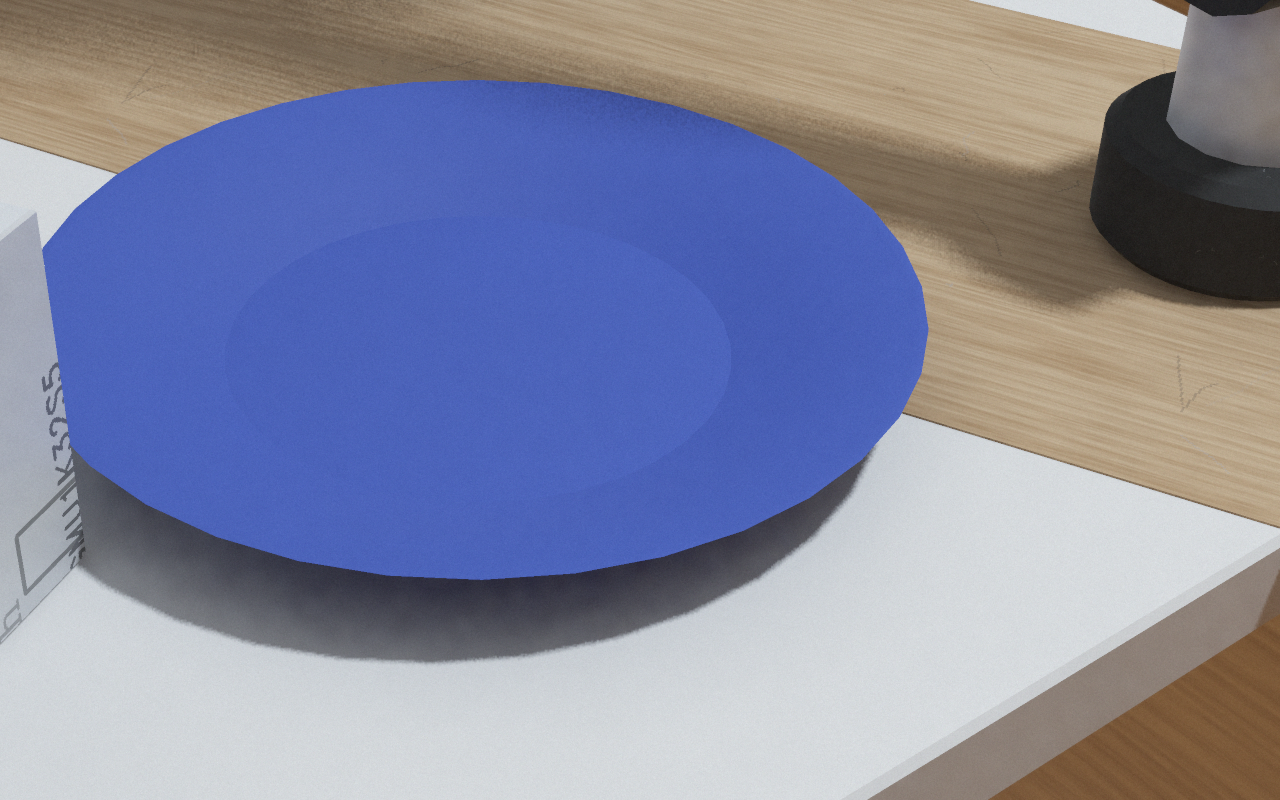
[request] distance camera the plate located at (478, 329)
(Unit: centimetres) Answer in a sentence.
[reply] The depth is 55.9 cm.
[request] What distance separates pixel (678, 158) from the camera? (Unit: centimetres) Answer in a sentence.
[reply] The camera is 61.3 cm from pixel (678, 158).
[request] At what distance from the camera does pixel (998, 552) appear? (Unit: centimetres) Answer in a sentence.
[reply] The depth is 50.0 cm.
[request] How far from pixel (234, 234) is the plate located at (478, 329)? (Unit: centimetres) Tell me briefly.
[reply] Approximately 7.6 cm.
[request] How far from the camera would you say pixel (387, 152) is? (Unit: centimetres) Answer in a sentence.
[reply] It's about 61.5 cm away.
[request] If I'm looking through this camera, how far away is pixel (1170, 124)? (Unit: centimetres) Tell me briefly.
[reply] About 60.0 cm.
